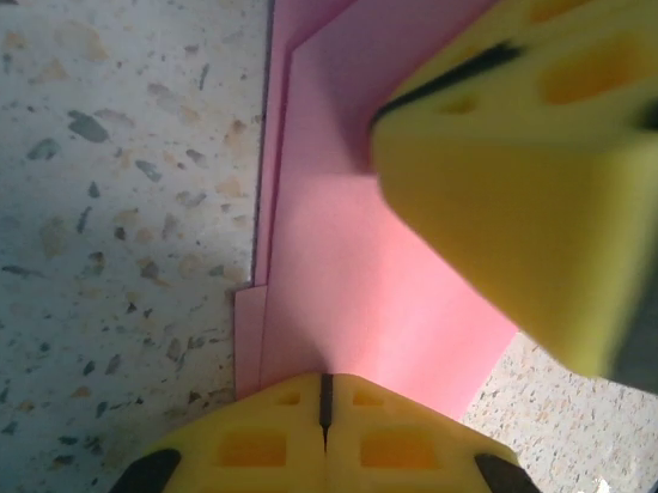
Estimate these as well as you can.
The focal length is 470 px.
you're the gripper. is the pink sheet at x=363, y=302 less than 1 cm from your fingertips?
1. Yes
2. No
2.
